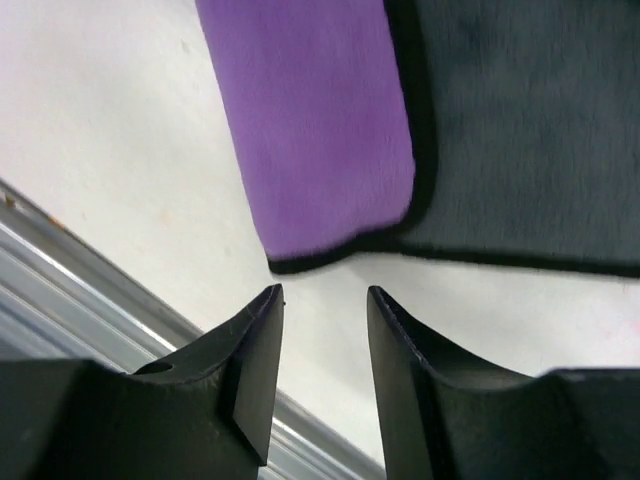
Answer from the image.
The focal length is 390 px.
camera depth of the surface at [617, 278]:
16.8 cm
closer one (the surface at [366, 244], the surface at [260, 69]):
the surface at [260, 69]
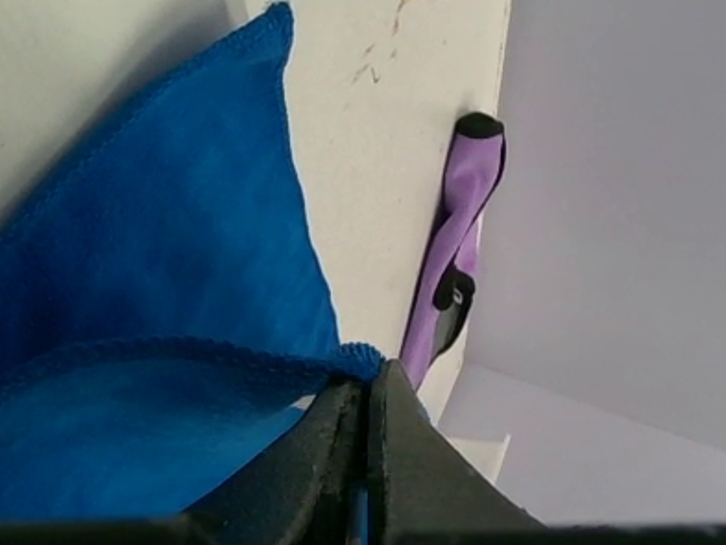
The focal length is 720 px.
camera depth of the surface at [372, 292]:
46.7 cm
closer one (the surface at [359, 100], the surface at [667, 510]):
the surface at [359, 100]
